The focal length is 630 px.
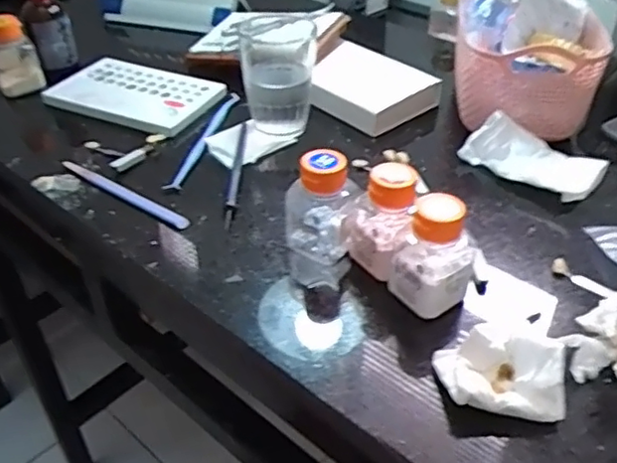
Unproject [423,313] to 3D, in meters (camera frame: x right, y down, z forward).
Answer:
(0.072, 0.051, 0.395)

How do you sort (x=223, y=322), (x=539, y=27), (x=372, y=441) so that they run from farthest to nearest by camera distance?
(x=539, y=27), (x=223, y=322), (x=372, y=441)

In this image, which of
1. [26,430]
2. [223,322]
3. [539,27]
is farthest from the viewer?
[26,430]

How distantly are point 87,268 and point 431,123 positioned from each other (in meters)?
0.342

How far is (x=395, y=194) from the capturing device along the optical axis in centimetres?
39.0

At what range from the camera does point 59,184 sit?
1.715 ft

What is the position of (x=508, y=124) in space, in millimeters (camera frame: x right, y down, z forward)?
(165, -88, 520)

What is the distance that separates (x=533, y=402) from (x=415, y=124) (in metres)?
0.322

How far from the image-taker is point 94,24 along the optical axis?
2.729 ft

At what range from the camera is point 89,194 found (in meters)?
0.510

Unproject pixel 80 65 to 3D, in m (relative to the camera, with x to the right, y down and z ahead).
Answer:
(-0.247, -0.180, 0.684)

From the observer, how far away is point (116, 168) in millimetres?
534

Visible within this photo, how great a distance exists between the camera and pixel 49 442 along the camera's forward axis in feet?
3.824

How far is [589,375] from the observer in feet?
1.175

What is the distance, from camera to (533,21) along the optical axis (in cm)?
54.2

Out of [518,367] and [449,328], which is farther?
[449,328]

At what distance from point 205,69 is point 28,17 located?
0.200 metres

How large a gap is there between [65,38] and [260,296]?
1.430 feet

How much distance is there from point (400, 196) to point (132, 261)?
0.651 ft

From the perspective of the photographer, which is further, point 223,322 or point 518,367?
point 223,322

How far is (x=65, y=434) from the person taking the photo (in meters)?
1.076

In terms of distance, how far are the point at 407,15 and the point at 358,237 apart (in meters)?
0.553

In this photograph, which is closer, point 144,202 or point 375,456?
point 375,456
